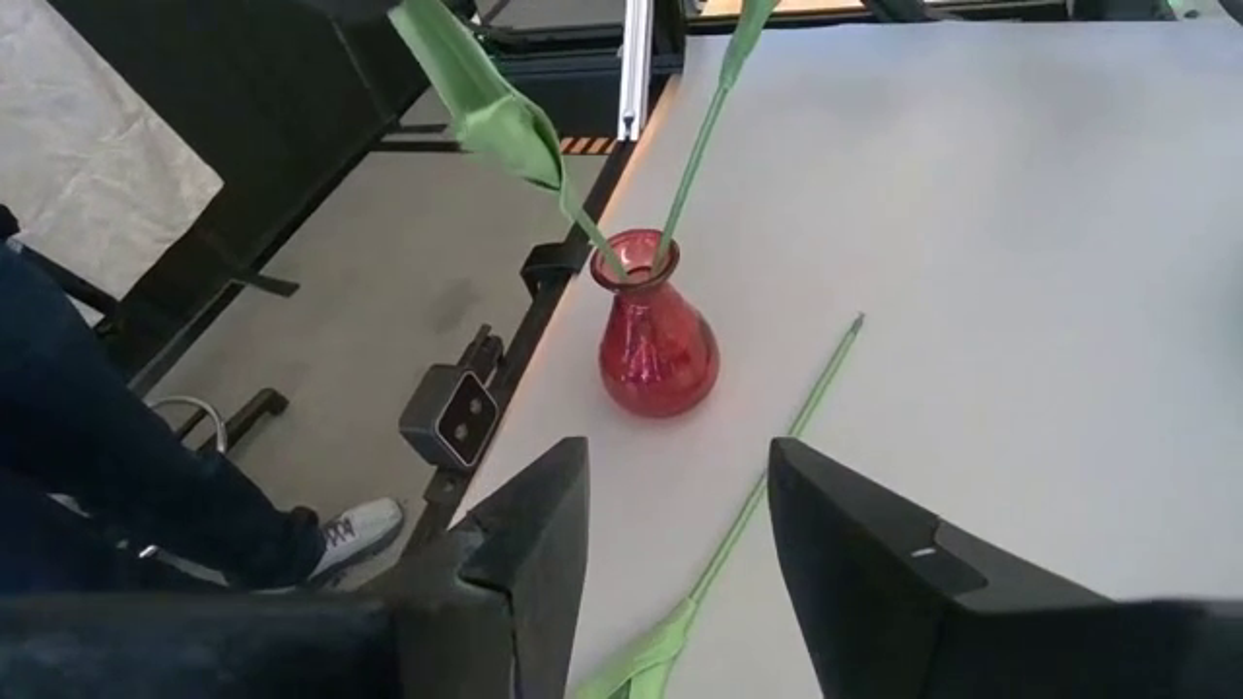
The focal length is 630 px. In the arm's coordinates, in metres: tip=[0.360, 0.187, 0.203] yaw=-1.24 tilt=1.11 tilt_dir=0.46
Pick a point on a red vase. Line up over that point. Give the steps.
Red vase: pixel (657, 346)
Going straight down, the gripper lands: below the image
Offset right in the image: about -0.032 m
Offset up in the image: about 0.166 m
Image right, in the arm's axes = (cos(yaw), sin(yaw)) = (cos(-1.24), sin(-1.24)) = (0.325, -0.946)
Image up, in the arm's axes = (-sin(yaw), cos(yaw)) = (0.946, 0.325)
Move = offset right * image right + offset up * image up = -0.032 * (0.325, -0.946) + 0.166 * (0.946, 0.325) = (0.147, 0.084) m
Goal = tip + move = (0.360, 0.187) + (0.147, 0.084) = (0.507, 0.271) m
Length of the move = sqrt(0.147^2 + 0.084^2) = 0.169 m
Lined up already (within 0.02 m)? 0.169 >= 0.02, so no
